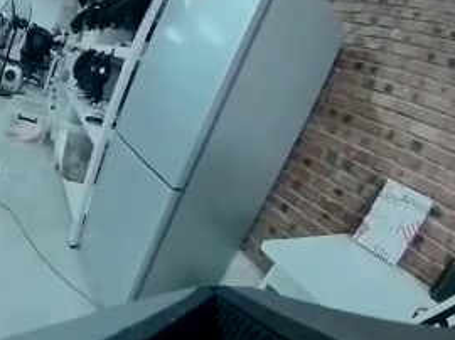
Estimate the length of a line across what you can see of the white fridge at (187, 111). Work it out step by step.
Physical span ≈ 69.3 cm
Edges: (131, 86), (286, 157)
Span in pixels = √((286 − 131)² + (157 − 86)²) = 170 px
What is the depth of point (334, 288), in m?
0.43
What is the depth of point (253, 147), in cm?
88.6
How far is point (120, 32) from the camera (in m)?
1.42
